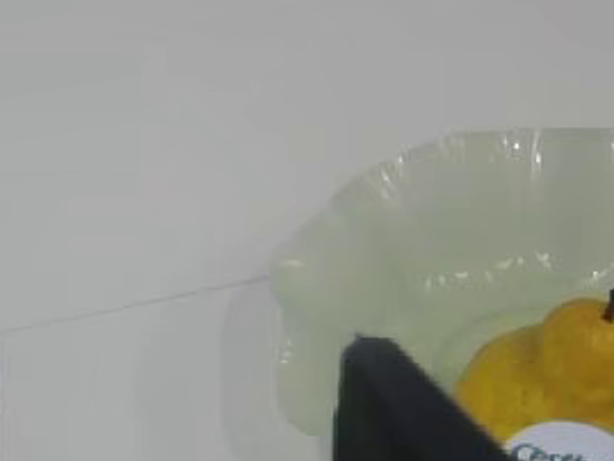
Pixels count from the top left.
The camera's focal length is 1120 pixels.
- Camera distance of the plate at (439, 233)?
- 534 mm
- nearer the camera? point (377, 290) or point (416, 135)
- point (377, 290)
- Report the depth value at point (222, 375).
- 525 mm
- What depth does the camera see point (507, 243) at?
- 540 mm
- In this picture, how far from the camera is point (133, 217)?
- 613 mm
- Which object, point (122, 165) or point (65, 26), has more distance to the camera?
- point (65, 26)
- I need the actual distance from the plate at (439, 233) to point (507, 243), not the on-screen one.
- 32 mm
